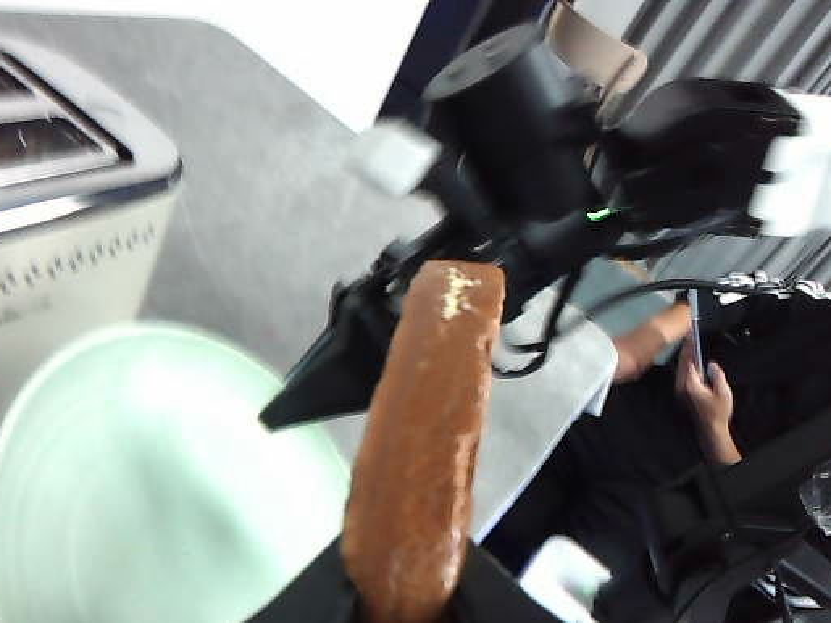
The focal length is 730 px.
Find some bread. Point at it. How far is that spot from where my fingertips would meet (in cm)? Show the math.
Where the fingertips would meet: pixel (400, 536), depth: about 13.3 cm
Bread: pixel (421, 404), depth: about 10.2 cm
Ahead = object depth - fingertip depth = 10.2 - 13.3 = -3.1 cm
Right of the fingertips: about 0.3 cm
Down from the fingertips: about -2.5 cm
Straight-line distance = sqrt(ahead^2 + right^2 + down^2) = sqrt((-3.1)^2 + 0.3^2 + (-2.5)^2) = 4.0 cm
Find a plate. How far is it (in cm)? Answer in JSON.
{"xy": [133, 501], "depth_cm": 33.8}
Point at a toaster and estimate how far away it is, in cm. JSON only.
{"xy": [2, 260], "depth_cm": 32.8}
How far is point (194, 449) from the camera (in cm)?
36.2
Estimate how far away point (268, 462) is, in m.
0.368
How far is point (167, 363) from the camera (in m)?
0.358
